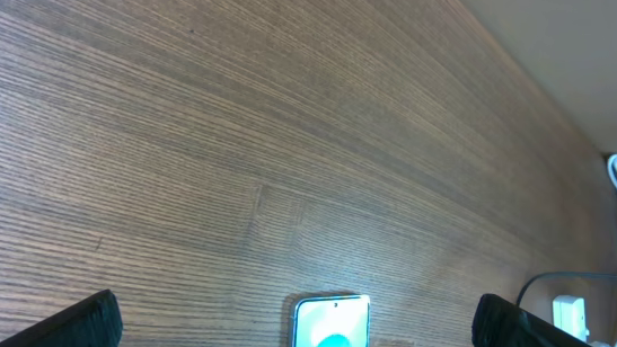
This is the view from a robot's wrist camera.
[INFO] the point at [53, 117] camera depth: 17.8 centimeters
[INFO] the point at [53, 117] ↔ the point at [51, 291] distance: 8.4 centimeters
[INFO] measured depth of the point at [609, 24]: 41.9 centimeters
